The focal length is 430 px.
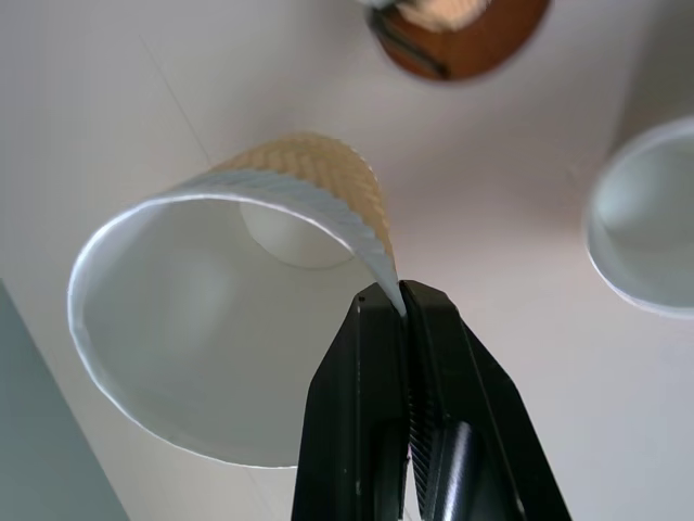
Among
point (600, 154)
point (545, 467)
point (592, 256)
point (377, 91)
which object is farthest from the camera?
point (377, 91)

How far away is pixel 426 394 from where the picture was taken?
0.065m

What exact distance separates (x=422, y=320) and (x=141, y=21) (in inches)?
15.79

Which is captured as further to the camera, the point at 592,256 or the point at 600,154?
the point at 600,154

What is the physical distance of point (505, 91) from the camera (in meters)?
0.253

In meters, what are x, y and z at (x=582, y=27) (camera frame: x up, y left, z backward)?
(0.128, -0.128, -0.230)

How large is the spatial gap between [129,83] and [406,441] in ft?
1.381

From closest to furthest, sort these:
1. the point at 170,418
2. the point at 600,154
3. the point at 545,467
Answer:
the point at 545,467 → the point at 170,418 → the point at 600,154

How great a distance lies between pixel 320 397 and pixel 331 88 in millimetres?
272

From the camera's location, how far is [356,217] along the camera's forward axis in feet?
0.278

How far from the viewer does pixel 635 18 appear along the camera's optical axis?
219mm

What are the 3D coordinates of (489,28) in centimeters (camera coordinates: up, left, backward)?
(13.4, -8.1, -24.2)

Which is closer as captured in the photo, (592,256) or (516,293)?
(592,256)

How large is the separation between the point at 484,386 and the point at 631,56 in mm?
242

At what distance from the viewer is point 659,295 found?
178 mm

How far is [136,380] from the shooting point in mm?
101

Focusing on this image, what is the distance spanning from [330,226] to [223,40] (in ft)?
1.018

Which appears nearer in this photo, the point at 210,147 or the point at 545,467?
the point at 545,467

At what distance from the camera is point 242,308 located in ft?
0.496

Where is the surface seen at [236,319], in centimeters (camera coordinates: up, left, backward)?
(-1.9, 3.8, -14.5)

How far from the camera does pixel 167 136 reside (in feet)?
1.232

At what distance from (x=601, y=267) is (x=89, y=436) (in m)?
0.637

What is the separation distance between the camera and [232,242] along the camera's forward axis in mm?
160
